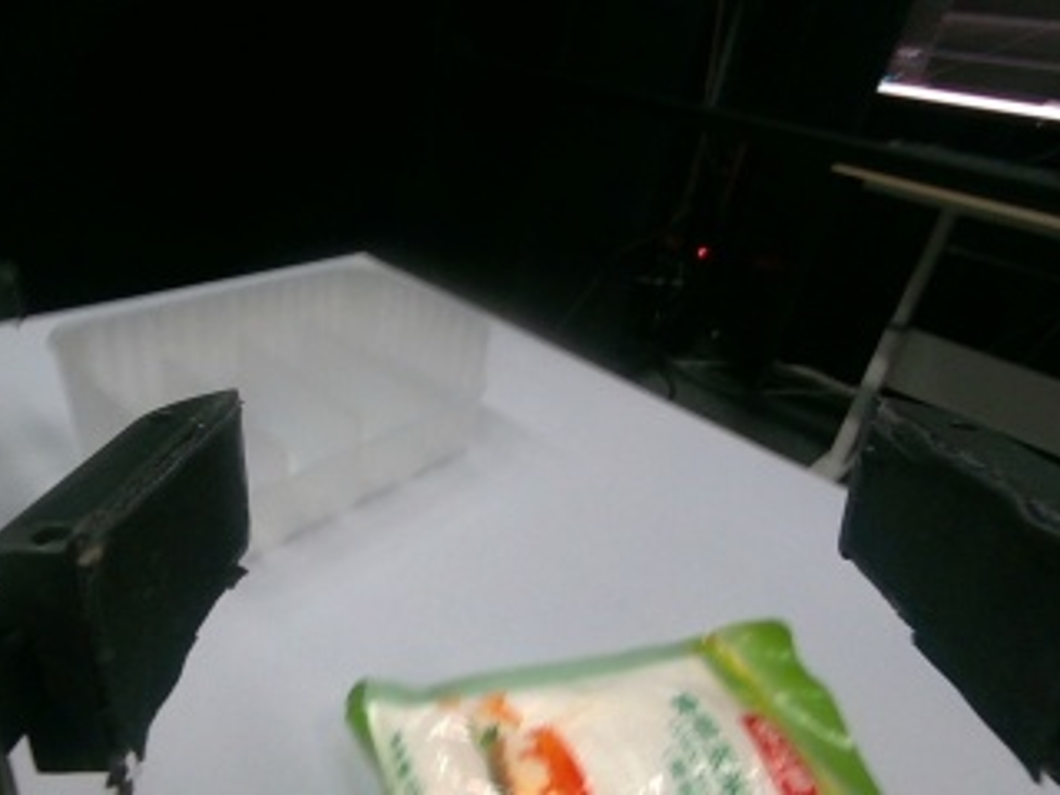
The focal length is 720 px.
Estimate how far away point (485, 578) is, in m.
0.40
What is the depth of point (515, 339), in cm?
67.6
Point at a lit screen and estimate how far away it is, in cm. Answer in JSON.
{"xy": [1031, 67], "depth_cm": 132.9}
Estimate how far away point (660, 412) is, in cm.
59.1
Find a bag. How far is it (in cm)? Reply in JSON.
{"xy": [617, 733], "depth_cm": 28.3}
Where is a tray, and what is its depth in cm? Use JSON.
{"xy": [286, 372], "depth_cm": 43.6}
